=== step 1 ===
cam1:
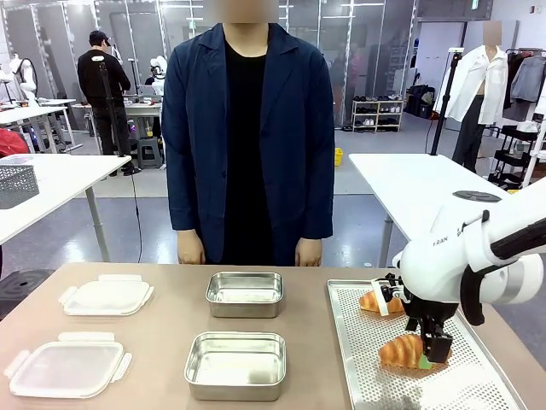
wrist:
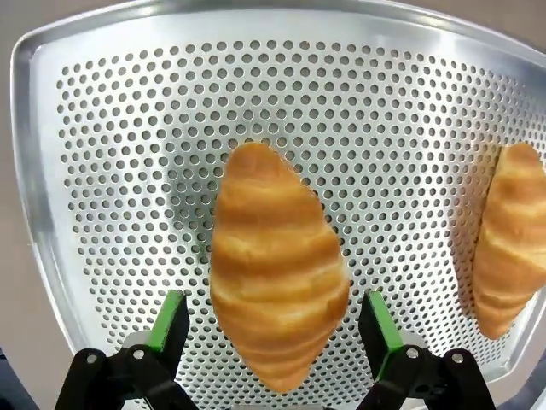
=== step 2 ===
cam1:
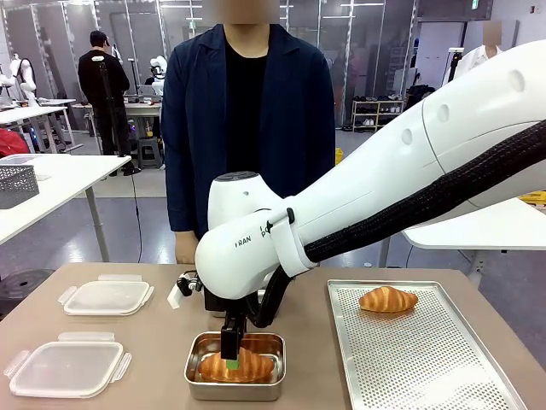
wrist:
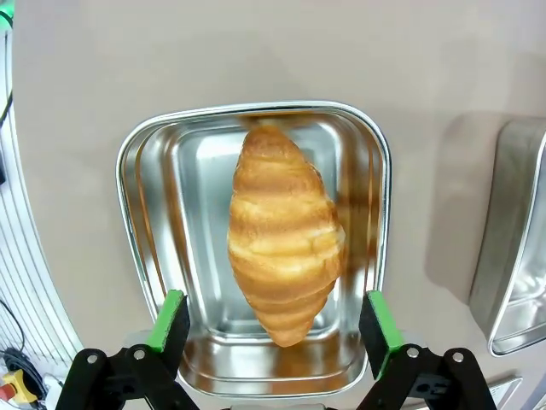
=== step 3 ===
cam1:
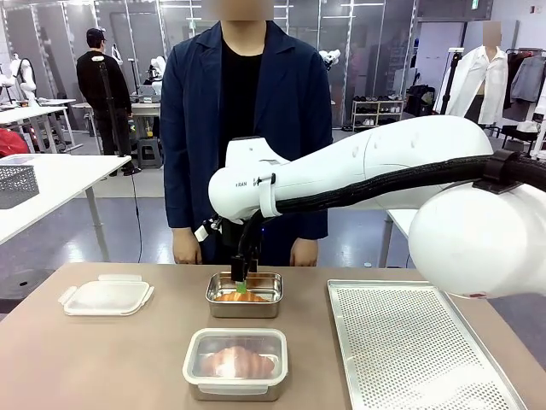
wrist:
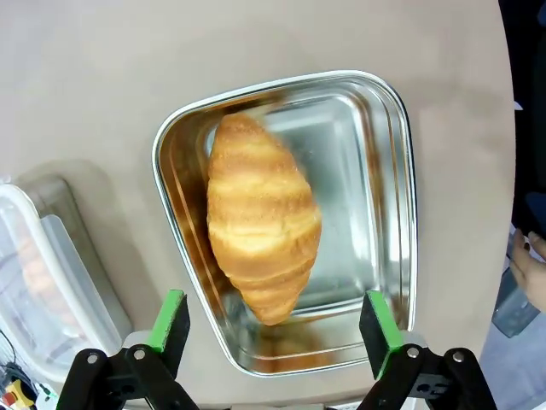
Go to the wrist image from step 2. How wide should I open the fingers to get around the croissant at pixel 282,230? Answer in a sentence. The physical width of the croissant at pixel 282,230 comes out to 6.4 centimetres.
